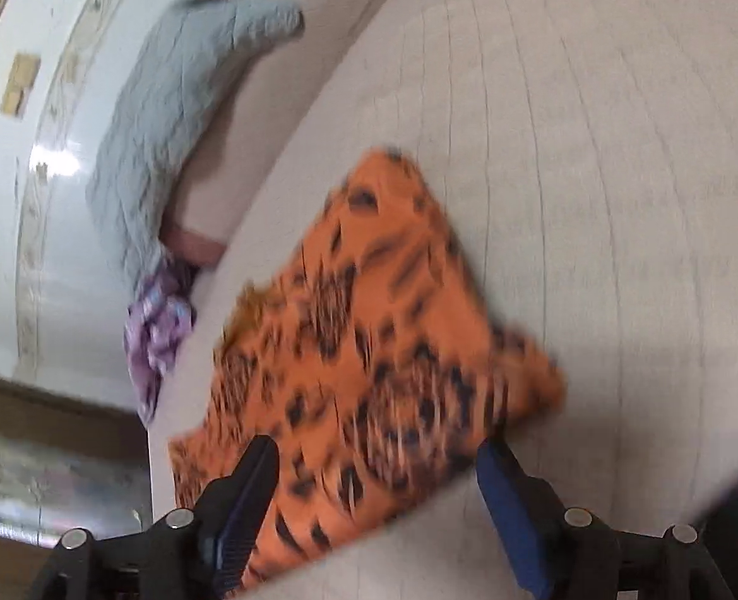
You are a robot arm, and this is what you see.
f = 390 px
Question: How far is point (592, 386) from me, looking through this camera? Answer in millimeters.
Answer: Roughly 136mm.

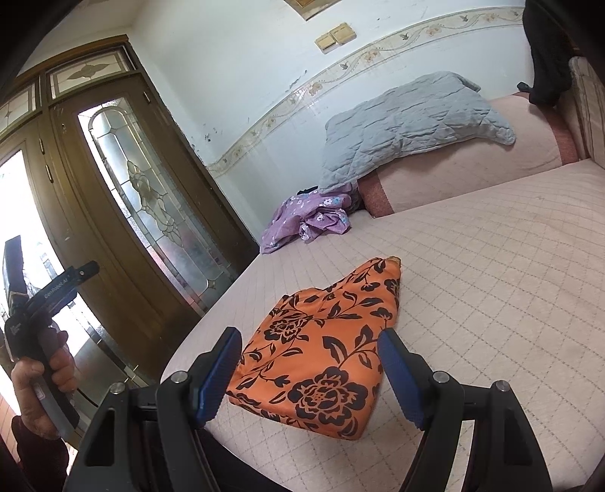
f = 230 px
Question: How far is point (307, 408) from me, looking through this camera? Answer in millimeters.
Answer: Roughly 203mm.

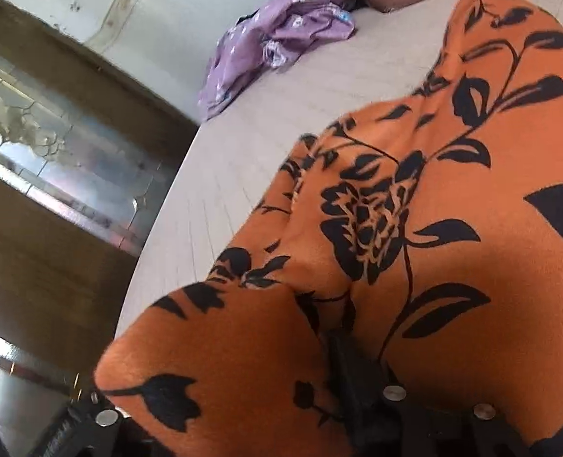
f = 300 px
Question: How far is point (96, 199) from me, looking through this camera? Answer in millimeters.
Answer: Roughly 852mm.

